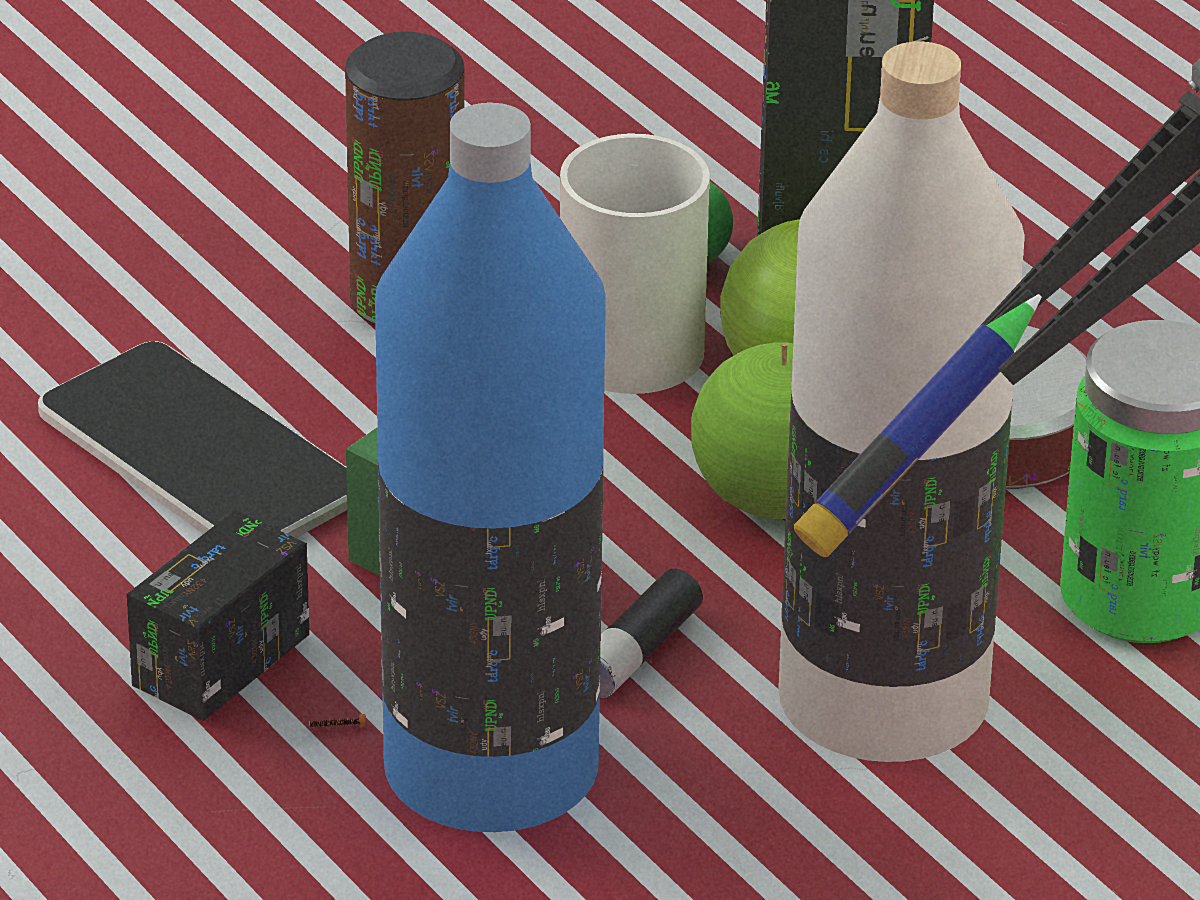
Looking at this photo, is the spot at 970,179 or the phone located at 196,442 farther from where the picture was taken?

The phone located at 196,442.

Could you estimate how far the battery located at 646,626 is from the camera (meters)?

Roughly 2.08 metres.

how far away is the spot at 607,830 from the camera in this shot
Measure in meters.

Roughly 2.00 metres.

Determine whether the can located at 395,146 is located at a distance greater than 1 metre from the camera.

Yes.

depth from camera for the spot at 454,268
Measure in meters.

Roughly 1.86 metres.

Quick one: depth of the spot at 890,668 (meters)?

Roughly 2.01 metres.

